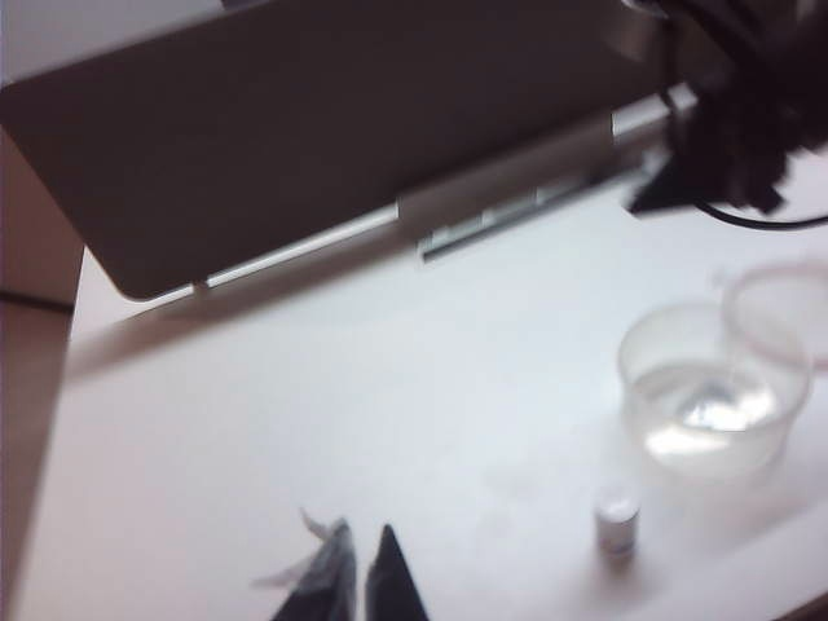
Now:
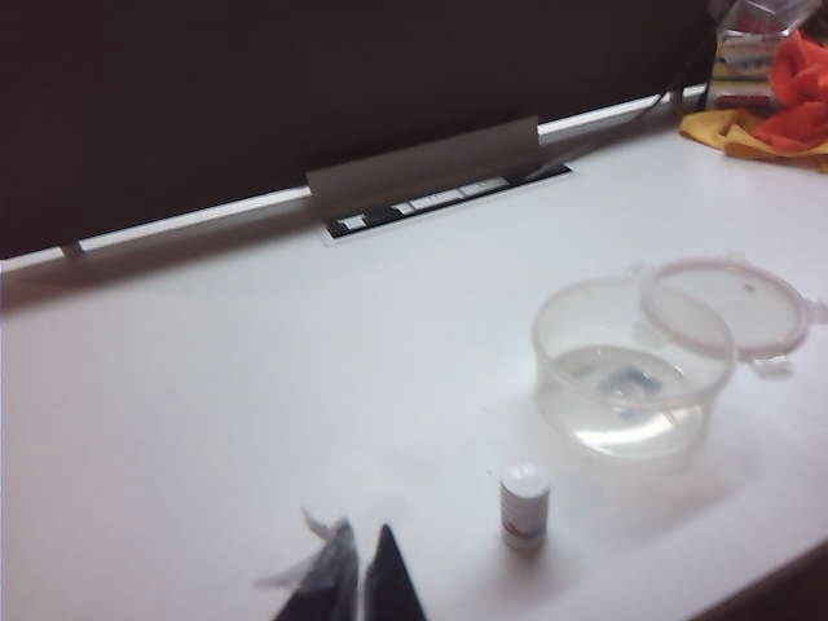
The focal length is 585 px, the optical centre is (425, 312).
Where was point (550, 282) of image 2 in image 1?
[631, 297]
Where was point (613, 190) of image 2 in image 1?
hidden
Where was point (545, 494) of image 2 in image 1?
[634, 516]
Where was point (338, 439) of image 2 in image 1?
[446, 459]
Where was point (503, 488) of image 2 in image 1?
[595, 513]
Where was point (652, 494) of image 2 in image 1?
[732, 510]
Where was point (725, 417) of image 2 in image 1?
[803, 432]
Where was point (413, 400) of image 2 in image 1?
[508, 421]
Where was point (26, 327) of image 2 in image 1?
[176, 361]
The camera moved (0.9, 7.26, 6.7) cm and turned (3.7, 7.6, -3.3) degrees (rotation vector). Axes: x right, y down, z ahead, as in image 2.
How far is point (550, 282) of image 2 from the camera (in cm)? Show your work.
Same point in image 1: (631, 297)
Lens distortion: small
Corrected for the turn = (631, 297) rotated by (-3.7, -7.6, 3.3) degrees = (547, 344)
Disparity in y = 344 - 282 = 62 px
Pixels from centre = 344 - 312 = 32 px
Depth = (focal length · move down - pixels from centre · move ahead) / disparity = (585 · 7.26 - 32 · 6.7) / 62 = (4247.1 - 214.4) / 62 = 4032.7 / 62 = 65.0 cm
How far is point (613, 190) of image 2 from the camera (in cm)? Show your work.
Same point in image 1: hidden, so can't triangulate
Estimated depth ≈ 80.3 cm
